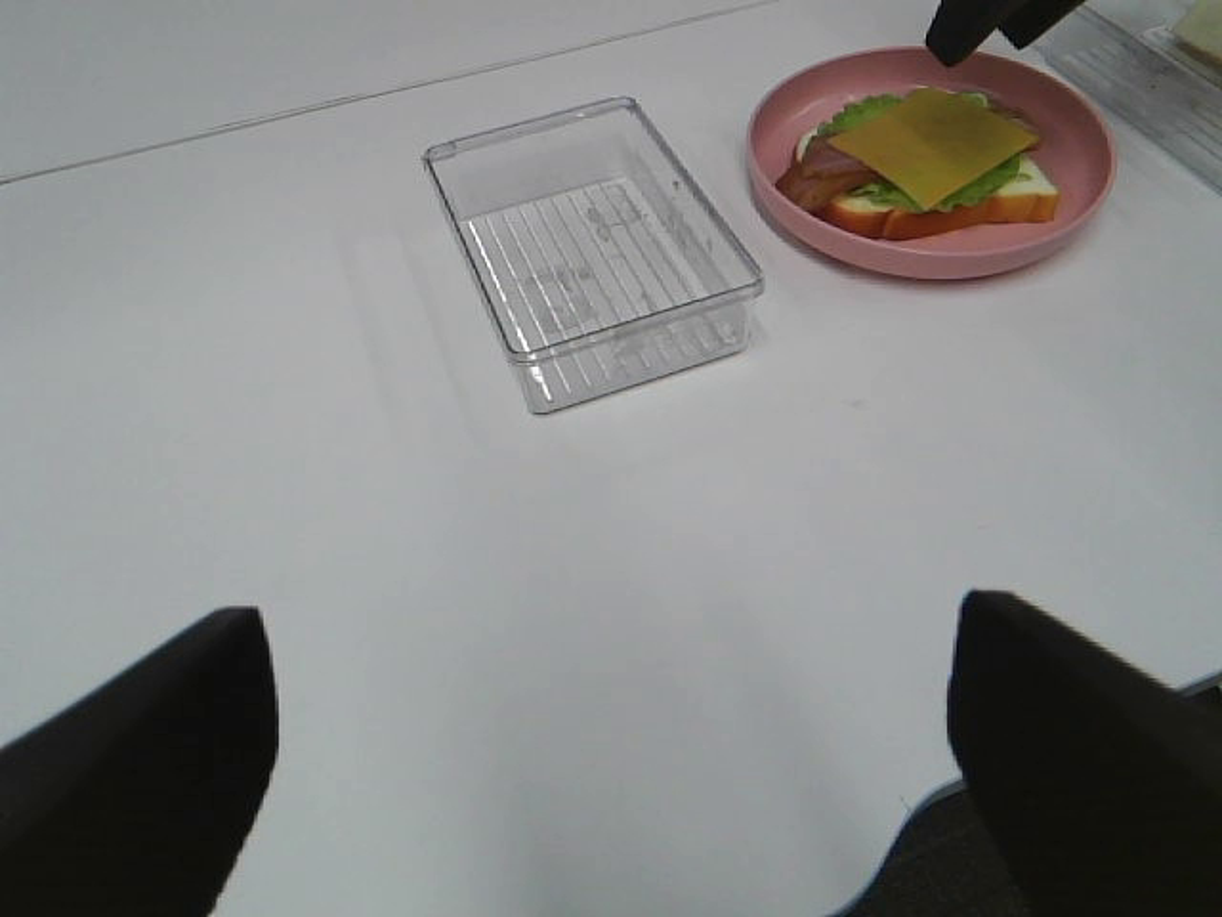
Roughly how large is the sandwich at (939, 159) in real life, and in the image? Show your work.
Physical size ≈ 14.6 cm
Edge pixels: (777, 181), (1034, 147)
Size in pixels = √((1034 - 777)² + (181 - 147)²) = 259 px
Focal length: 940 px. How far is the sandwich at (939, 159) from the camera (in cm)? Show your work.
Depth = focal length × physical size / size in pixels = 940 × 14.6 / 259 = 53.0 cm
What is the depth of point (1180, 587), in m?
0.393
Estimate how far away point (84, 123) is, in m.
0.678
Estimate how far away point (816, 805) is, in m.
0.344
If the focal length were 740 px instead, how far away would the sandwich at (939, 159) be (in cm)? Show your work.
Depth = focal length × physical size / size in pixels = 740 × 14.6 / 259 = 41.7 cm
